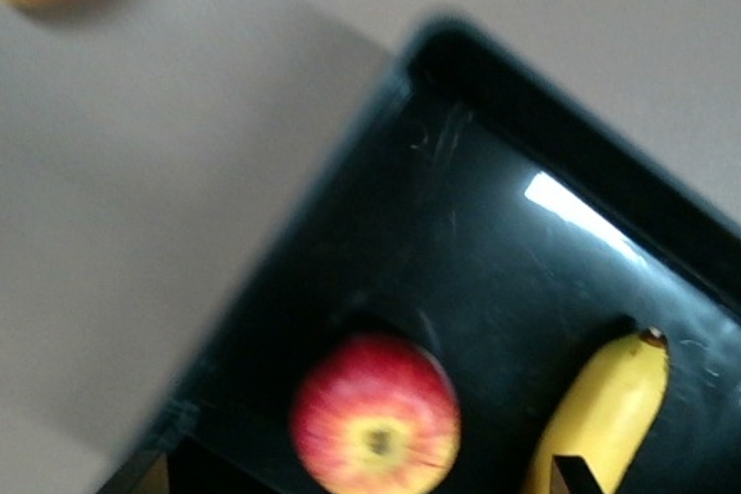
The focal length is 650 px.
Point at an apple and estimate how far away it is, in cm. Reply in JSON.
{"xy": [374, 419], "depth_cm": 26.7}
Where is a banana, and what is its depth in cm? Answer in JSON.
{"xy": [595, 414], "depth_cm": 30.6}
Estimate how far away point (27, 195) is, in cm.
31.1
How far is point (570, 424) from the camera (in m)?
0.313
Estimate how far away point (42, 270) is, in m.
0.317
